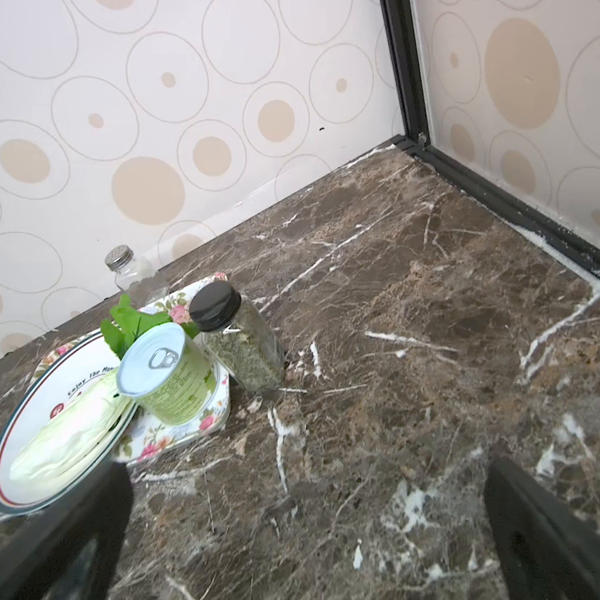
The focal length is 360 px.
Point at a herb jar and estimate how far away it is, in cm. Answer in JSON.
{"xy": [238, 337], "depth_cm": 30.1}
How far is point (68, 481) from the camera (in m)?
0.329
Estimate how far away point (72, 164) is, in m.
0.512
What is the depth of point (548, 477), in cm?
22.6
